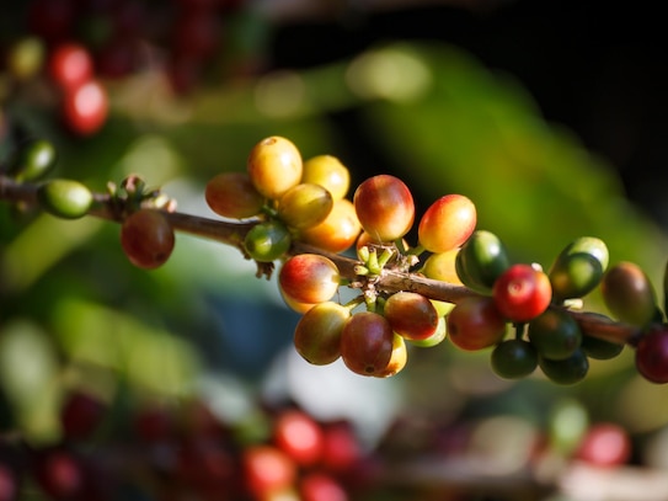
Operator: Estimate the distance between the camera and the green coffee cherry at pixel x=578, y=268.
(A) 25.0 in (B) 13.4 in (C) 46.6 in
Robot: B
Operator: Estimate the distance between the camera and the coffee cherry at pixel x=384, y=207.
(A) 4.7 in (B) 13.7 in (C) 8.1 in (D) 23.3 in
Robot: B
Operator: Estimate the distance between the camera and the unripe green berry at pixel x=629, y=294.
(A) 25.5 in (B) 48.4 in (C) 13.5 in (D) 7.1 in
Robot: C
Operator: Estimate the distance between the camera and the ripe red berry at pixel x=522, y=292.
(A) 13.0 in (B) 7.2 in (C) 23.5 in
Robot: A
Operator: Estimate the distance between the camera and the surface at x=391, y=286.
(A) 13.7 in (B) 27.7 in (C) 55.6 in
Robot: A
